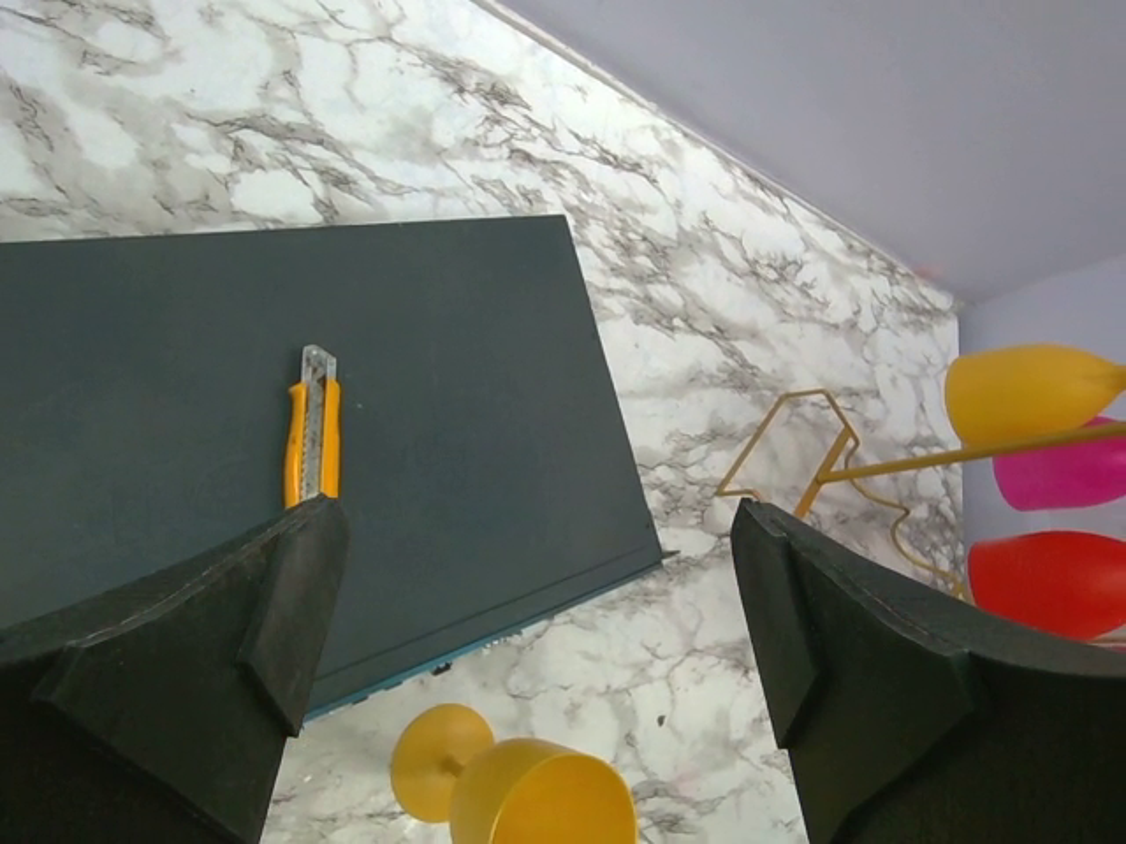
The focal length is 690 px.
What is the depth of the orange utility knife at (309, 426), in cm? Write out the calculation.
Real size ≈ 2.7 cm
Edges: (291, 425), (339, 428)
Apparent size = √((339 - 291)² + (428 - 425)²) = 48 px
Depth = focal length × real size / apparent size = 690 × 2.7 / 48 = 38.8 cm
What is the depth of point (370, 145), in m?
0.519
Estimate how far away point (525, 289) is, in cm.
51.7
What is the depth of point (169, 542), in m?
0.367
